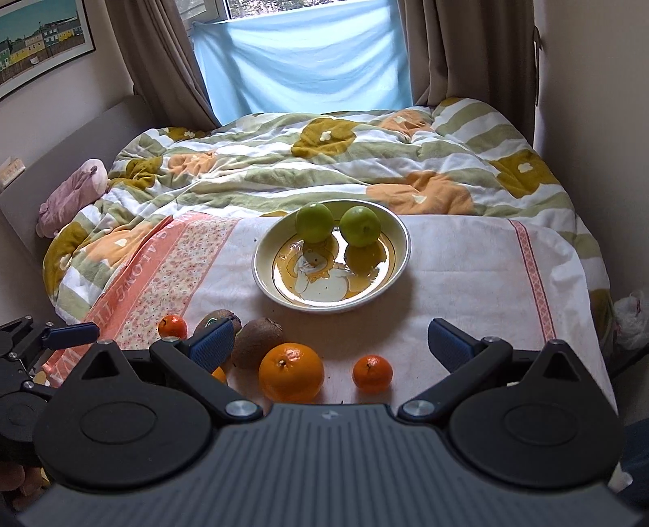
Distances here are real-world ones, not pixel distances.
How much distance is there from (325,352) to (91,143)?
155.1 centimetres

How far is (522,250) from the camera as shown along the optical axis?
0.35m

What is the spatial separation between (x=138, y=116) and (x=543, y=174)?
1.95 meters

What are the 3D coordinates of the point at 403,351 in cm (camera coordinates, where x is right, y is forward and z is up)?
(7.8, 29.4, -10.4)

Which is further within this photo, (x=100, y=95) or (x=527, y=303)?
(x=100, y=95)

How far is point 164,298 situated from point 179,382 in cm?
40.3

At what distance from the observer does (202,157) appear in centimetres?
116.9

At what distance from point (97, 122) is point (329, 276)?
158.0cm

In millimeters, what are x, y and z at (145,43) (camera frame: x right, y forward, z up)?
(-1025, 1165, 1159)

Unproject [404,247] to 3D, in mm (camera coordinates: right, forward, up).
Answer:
(92, 360, 3)

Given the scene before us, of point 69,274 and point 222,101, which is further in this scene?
point 222,101

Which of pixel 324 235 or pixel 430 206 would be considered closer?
pixel 324 235

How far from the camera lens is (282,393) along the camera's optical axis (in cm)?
24.6

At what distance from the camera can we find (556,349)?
6.9 centimetres

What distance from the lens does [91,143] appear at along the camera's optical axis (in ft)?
3.58

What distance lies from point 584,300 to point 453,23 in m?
1.16

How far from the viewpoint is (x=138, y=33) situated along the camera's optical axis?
1.11m

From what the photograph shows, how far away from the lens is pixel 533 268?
0.33 meters

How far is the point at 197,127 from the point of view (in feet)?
5.15

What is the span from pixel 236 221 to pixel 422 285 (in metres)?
0.34

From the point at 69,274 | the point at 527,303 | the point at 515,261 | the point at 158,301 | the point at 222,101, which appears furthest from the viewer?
the point at 222,101

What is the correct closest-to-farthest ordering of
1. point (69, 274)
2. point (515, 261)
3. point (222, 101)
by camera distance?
point (515, 261) → point (69, 274) → point (222, 101)

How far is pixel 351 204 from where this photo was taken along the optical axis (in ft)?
1.45
